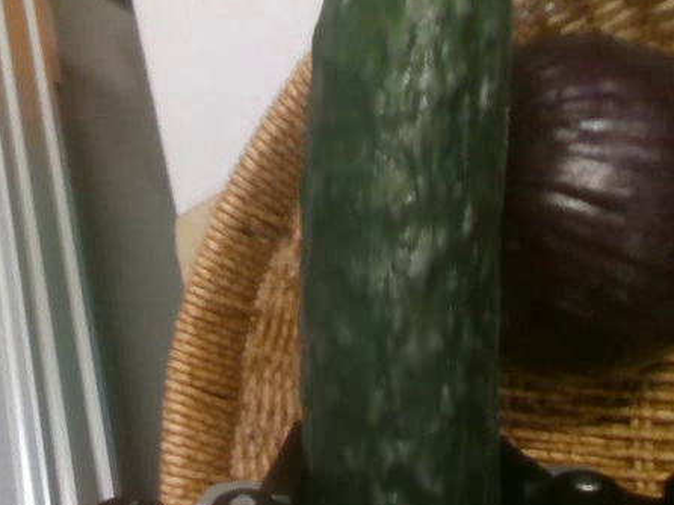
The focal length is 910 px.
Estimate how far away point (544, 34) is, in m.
0.238
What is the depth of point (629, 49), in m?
0.207
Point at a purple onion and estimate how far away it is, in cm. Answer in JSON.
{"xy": [602, 197], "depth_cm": 19.5}
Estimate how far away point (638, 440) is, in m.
0.243
